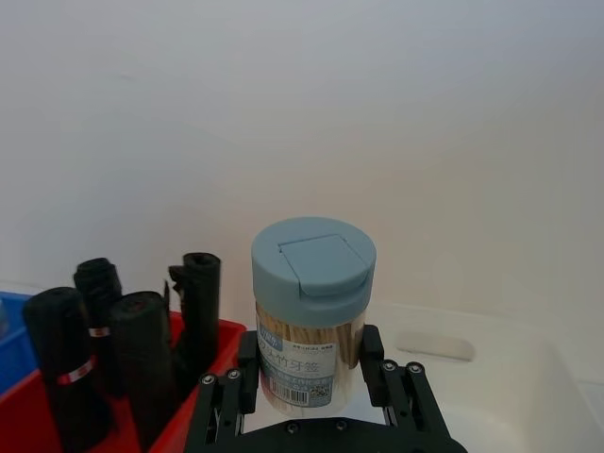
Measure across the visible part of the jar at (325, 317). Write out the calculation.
Real size ~ 4.0 cm
Edges: (257, 317), (363, 317)
Size in pixels = 363 - 257 = 106 px
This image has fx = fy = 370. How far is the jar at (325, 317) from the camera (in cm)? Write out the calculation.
Distance from the camera = focal length * real size / size in pixels = 370 * 4.0 / 106 = 14.0 cm
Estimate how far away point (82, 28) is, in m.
0.473
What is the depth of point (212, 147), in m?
0.480
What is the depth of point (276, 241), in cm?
14.0
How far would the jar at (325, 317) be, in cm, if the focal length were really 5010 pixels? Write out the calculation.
Distance from the camera = focal length * real size / size in pixels = 5010 * 4.0 / 106 = 189.1 cm
